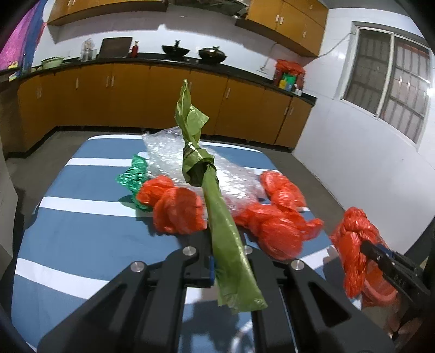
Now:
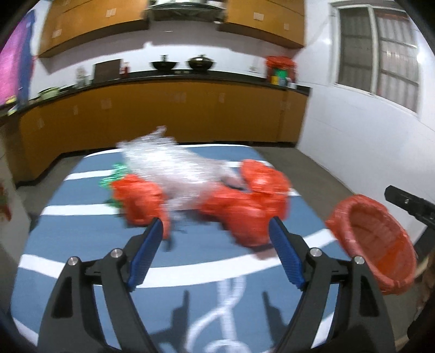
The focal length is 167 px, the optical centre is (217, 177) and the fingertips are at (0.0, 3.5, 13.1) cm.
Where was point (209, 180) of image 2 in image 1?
[246, 193]
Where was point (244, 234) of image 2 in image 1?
[278, 249]
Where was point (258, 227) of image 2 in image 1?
[293, 245]
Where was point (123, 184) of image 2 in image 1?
[157, 189]
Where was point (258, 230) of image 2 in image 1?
[293, 248]
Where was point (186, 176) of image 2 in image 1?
[225, 187]
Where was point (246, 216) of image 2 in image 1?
[284, 233]
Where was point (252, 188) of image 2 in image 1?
[275, 202]
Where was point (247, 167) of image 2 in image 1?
[271, 179]
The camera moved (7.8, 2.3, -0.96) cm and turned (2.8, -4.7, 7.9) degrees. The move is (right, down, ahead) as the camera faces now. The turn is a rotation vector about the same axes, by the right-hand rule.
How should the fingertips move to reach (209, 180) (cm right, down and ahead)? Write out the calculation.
Same point in image 1: (246, 193)
Lens distortion: small
Without the rotation = (246, 193) rotated by (-2.8, 4.7, -7.9) degrees = (263, 196)
Disparity in x = 263 − 209 = 54 px
Pixels from centre = 263 − 217 = 46 px
Depth = (focal length × move right − pixels from centre × move ahead) / disparity = (167 × 7.8 − 46 × (-0.96)) / 54 = (1302.6 − (-44.16)) / 54 = 1346.76 / 54 = 24.9 cm
Right of the camera = (x − centre x) × depth / focal length = (209 − 217) × 24.9 / 167 = -1.2 cm
Down from the camera = (y − centre y) × depth / focal length = (180 − 177) × 24.9 / 167 = 0.4 cm
Offset = (right, down, depth) − fingertips = (-1.2, 0.4, 24.9) − (0.0, 3.5, 13.1) = (-1.2, -3.1, 11.8) cm
Between the fingers? no
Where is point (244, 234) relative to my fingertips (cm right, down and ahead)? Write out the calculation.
Same point in image 1: (278, 249)
Lens distortion: too large to triangulate
Depth by eye ≈ 19.9 cm
Right of the camera ≈ 3.5 cm
Down from the camera ≈ 7.1 cm
Offset = (right, down, depth) − fingertips = (3.5, 7.1, 19.9) − (0.0, 3.5, 13.1) = (3.5, 3.6, 6.8) cm
Between the fingers? no
